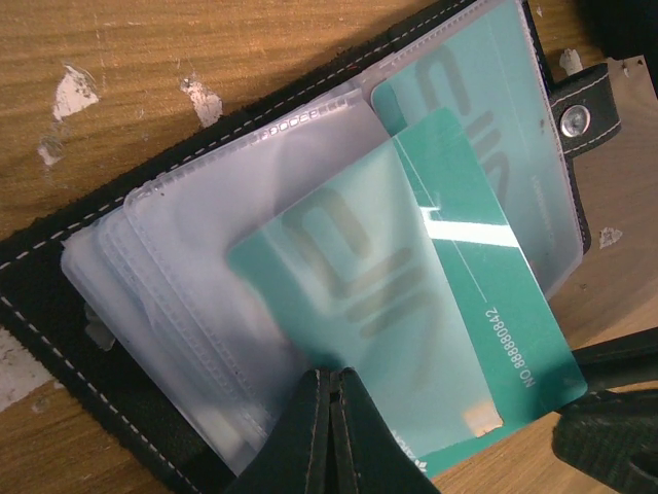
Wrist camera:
If I'm facing the camera, should I look to my left or right of the black wallet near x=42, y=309 to find the teal credit card near x=394, y=273?
Options: left | right
Answer: left
If something is placed just right of the black wallet in the picture, is it on the side of the black wallet that faces the teal credit card near x=394, y=273?
Options: yes | no
Answer: yes
